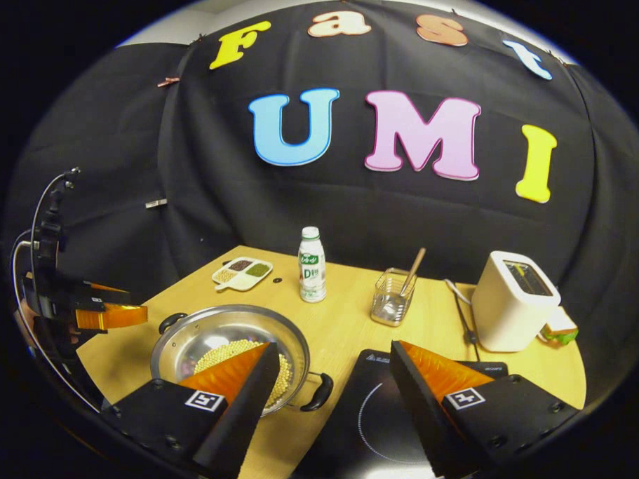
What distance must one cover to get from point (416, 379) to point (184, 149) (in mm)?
1065

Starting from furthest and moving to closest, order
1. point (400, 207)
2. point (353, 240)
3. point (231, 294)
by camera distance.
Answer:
point (353, 240) → point (400, 207) → point (231, 294)

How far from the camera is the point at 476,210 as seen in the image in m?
0.625

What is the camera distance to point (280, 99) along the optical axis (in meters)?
0.659

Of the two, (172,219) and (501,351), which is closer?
(501,351)

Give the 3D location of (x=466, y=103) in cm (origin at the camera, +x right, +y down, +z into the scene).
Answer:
(47.7, -52.7, 49.7)

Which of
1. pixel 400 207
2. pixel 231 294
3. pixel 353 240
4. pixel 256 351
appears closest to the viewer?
pixel 256 351

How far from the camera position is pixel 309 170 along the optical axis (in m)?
0.763

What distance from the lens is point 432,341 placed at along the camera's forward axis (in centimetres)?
39.1

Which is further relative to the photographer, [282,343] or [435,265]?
[435,265]

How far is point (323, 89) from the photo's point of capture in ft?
2.019

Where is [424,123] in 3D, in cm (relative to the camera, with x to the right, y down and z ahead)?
(33.2, -43.2, 58.4)

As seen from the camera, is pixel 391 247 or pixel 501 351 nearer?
pixel 501 351

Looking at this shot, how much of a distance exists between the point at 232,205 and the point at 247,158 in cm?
22.1

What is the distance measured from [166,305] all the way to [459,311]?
780 mm

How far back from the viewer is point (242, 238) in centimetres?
90.5

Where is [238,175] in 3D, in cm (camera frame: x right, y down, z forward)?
(-31.2, -27.8, 79.9)

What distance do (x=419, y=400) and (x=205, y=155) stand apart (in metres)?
0.997

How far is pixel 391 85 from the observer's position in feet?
1.842

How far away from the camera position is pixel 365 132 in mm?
658

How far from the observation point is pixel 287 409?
25.2 centimetres

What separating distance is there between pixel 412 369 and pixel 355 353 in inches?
13.25

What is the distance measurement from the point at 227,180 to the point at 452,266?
36.60 inches
